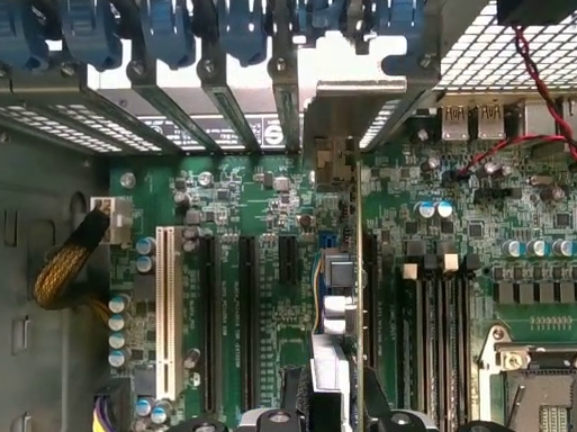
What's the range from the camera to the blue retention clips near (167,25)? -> about 11.2 cm
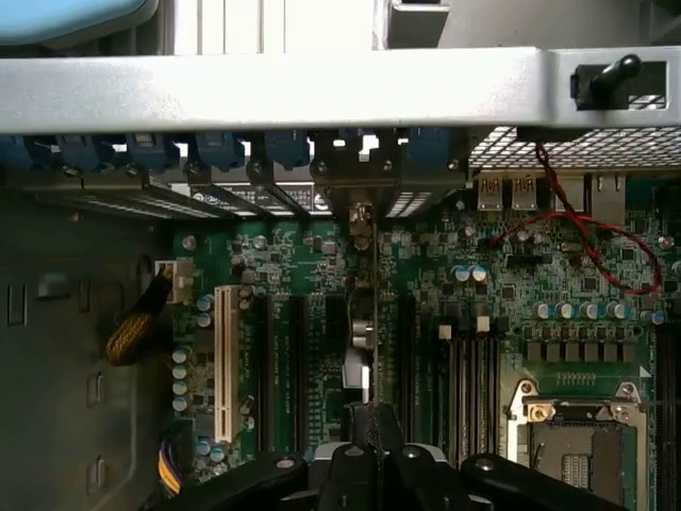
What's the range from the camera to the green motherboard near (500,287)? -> about 23.7 cm
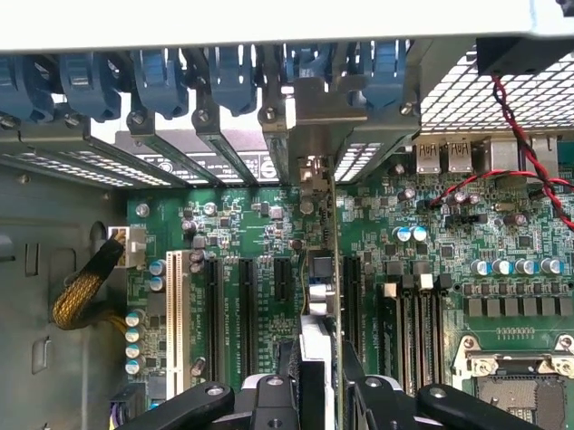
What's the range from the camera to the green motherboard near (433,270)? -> about 21.2 cm
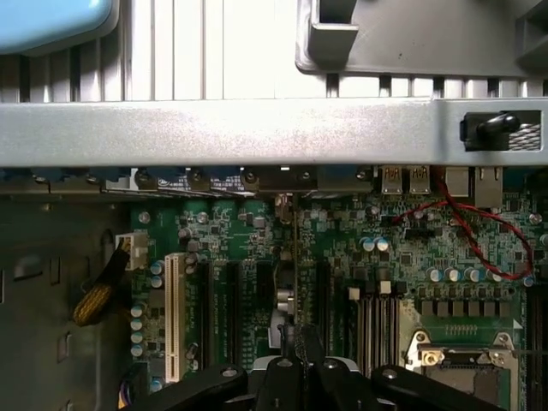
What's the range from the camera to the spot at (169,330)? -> about 22.6 cm
